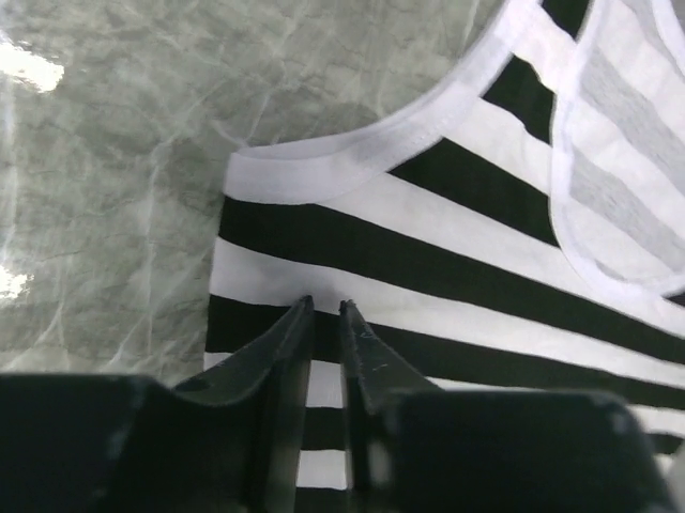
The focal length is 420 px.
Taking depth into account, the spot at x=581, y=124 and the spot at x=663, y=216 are 0.10 m apart.
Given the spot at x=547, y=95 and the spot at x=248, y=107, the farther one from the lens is the spot at x=547, y=95.
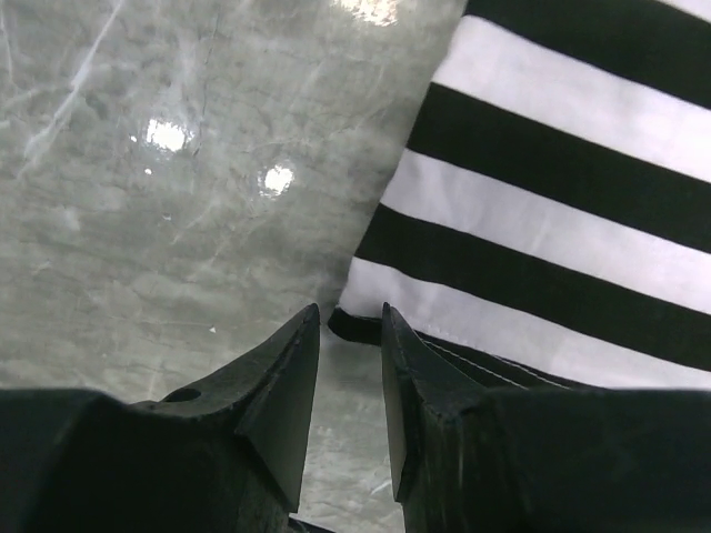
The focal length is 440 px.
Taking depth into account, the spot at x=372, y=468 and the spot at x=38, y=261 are 0.15 m apart.
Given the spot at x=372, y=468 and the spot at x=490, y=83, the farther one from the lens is the spot at x=372, y=468.
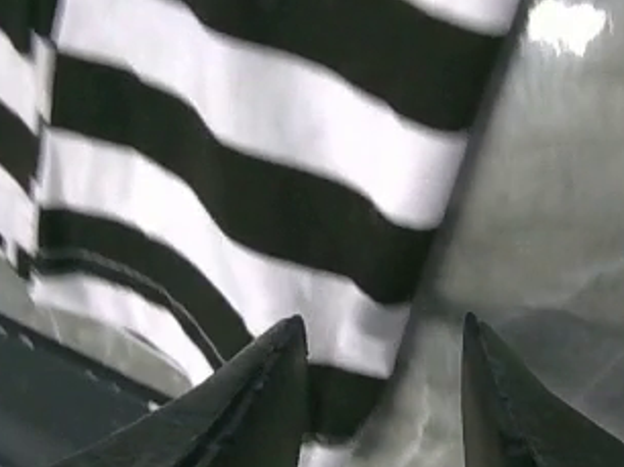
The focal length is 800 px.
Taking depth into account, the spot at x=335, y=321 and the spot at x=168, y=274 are 0.05 m apart.
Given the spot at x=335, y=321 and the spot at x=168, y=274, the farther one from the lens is the spot at x=168, y=274.
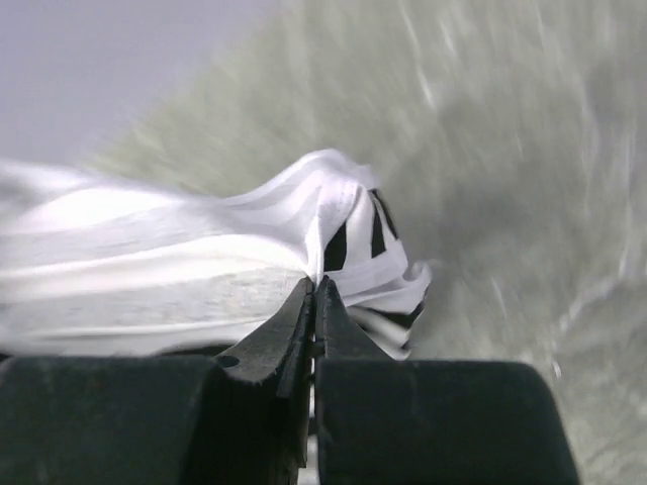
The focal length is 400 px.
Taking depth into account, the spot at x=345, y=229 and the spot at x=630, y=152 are 0.23 m apart.
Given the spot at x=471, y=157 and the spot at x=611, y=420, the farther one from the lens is the spot at x=471, y=157.
